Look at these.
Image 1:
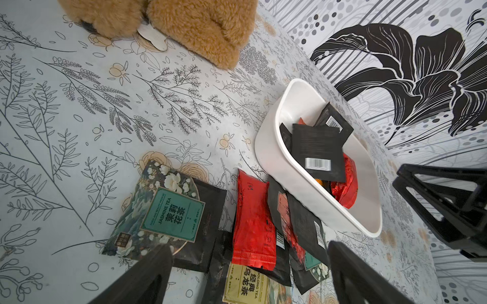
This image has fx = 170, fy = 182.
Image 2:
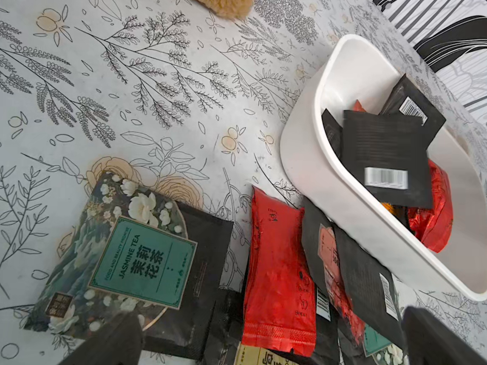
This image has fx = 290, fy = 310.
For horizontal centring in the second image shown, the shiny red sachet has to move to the left.
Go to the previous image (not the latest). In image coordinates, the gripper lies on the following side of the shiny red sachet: left.
